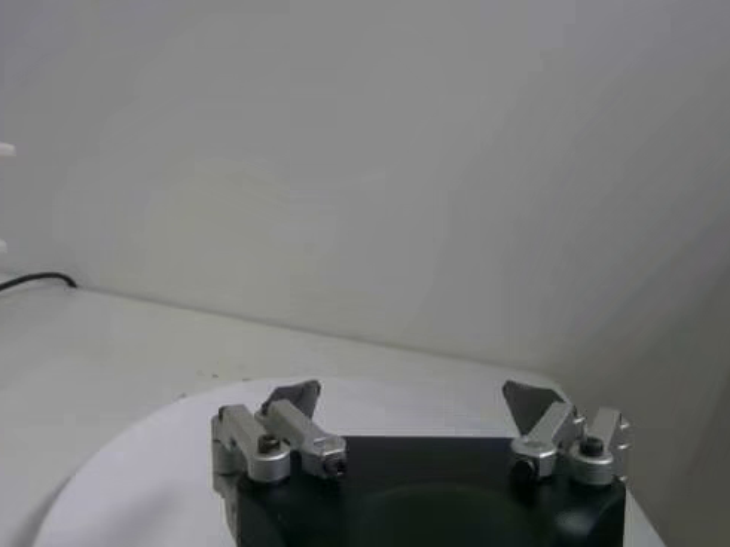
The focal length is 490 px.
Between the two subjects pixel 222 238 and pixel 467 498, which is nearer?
pixel 467 498

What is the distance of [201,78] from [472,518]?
554 mm

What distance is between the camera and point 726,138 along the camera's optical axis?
19.86 inches

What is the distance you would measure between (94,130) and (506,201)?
481 mm

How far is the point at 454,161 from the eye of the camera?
1.769ft

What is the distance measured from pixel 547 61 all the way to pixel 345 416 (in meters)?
0.415

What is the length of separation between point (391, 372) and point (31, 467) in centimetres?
32.3

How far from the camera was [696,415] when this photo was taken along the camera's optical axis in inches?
23.10

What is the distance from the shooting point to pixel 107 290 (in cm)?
61.7

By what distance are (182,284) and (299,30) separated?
12.79 inches

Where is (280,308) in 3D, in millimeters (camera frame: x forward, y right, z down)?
(599, -102, 42)

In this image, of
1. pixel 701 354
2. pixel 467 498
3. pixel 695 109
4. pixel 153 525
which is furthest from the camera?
pixel 701 354

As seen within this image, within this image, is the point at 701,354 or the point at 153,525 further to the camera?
the point at 701,354

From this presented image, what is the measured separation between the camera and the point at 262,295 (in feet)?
1.964

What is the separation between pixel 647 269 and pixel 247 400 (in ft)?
1.518

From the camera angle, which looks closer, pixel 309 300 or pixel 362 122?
pixel 362 122

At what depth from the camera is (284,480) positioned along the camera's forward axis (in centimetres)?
14.0

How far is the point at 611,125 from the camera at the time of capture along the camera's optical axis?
51.3 centimetres

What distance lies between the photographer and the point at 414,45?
516 mm

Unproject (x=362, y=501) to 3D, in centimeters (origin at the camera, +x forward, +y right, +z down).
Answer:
(13.0, -0.1, 6.1)

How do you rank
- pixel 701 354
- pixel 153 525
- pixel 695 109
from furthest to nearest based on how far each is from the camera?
1. pixel 701 354
2. pixel 695 109
3. pixel 153 525

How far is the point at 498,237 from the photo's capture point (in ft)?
1.820

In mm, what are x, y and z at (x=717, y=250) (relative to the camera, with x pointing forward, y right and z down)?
(535, 405, -27)
